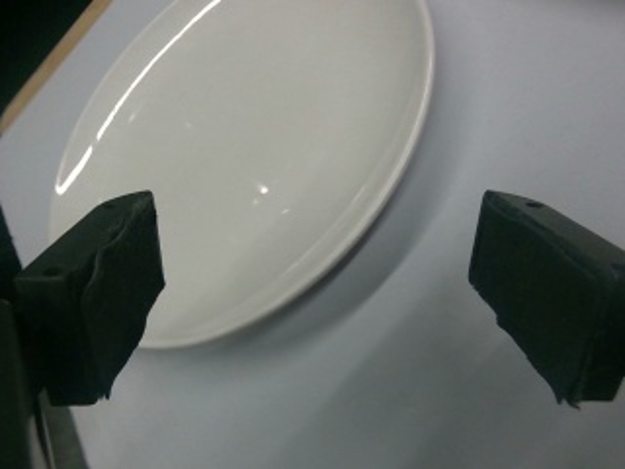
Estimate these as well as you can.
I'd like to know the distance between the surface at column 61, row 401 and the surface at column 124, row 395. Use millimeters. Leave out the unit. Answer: 107
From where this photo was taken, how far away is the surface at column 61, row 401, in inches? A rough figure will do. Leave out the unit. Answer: 3
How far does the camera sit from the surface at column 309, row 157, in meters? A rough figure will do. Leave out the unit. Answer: 0.17
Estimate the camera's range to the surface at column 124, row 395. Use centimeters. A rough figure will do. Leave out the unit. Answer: 17
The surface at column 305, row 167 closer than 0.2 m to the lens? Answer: yes
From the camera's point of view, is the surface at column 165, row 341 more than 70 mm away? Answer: yes
